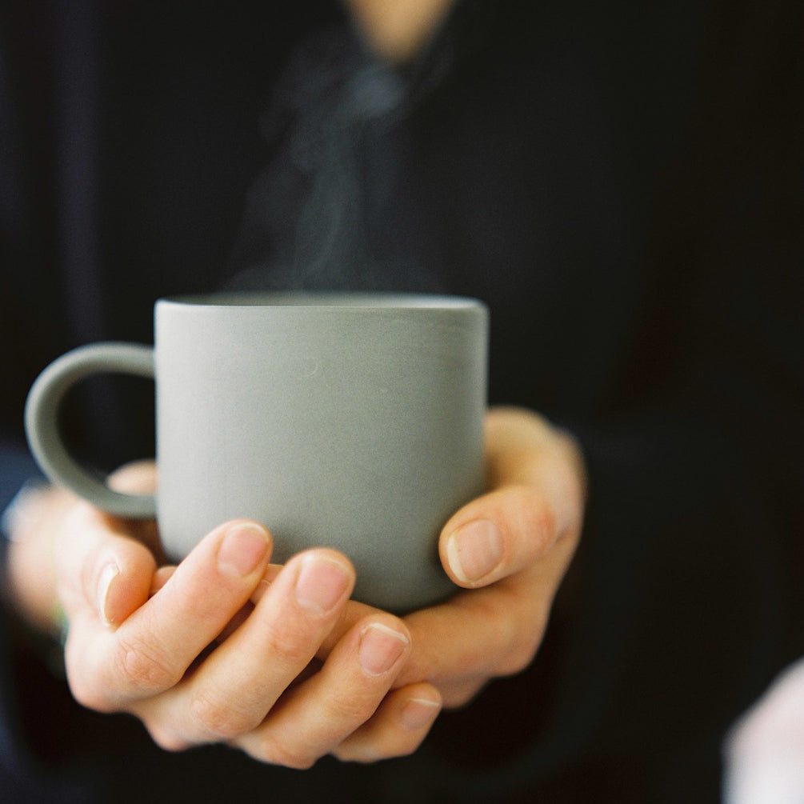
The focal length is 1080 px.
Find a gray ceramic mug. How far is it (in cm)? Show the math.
Pixel: (302, 426)
Endpoints: (29, 403), (482, 445)
Size in pixels = sqrt((482 - 29)^2 + (445 - 403)^2) = 455 px
Physical size: about 11.8 cm
Depth = focal length * physical size / size in pixels = 1080 * 11.8 / 455 = 28.0 cm
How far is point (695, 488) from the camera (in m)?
0.407
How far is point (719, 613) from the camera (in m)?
0.391
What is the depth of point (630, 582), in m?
0.373
